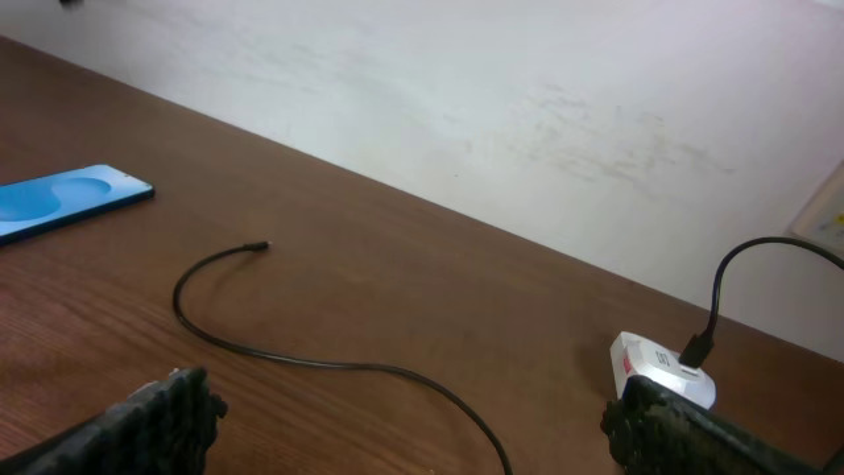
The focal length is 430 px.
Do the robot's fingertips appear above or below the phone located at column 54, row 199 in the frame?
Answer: Below
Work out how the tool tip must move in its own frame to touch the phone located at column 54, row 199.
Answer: Left: 32.9 centimetres, down: 5.7 centimetres, forward: 28.6 centimetres
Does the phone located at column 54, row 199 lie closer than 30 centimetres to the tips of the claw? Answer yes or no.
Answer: No
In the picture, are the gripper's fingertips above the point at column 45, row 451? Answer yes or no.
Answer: Yes
